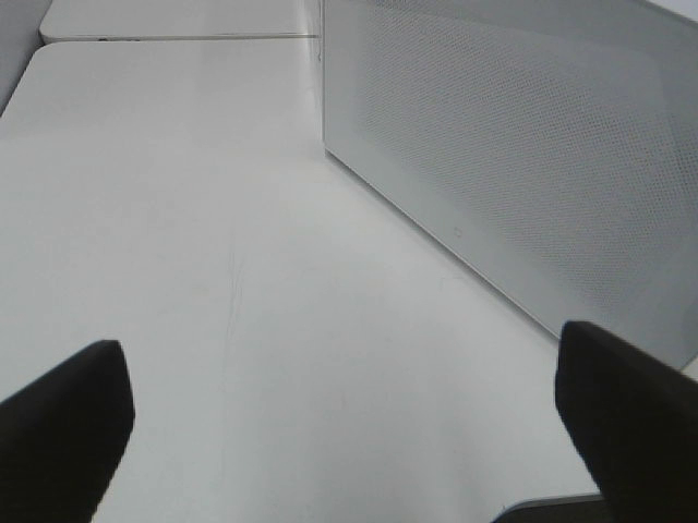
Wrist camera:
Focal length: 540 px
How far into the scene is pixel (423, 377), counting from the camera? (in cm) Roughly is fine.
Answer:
39 centimetres
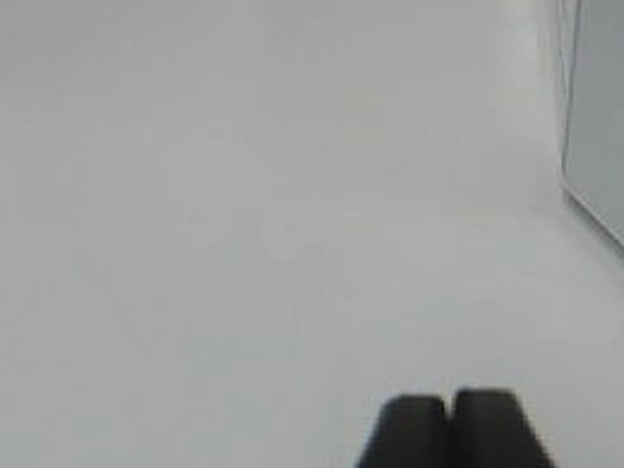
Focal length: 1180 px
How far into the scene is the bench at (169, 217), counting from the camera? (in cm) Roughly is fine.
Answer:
50 centimetres
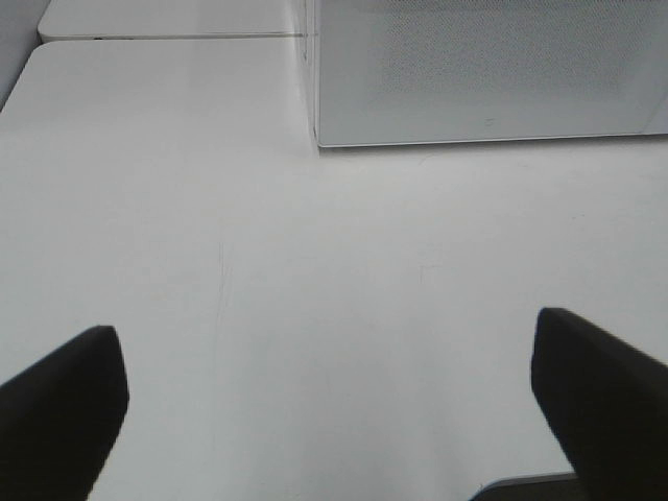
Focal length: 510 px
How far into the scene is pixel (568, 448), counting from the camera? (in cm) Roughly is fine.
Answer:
11 centimetres
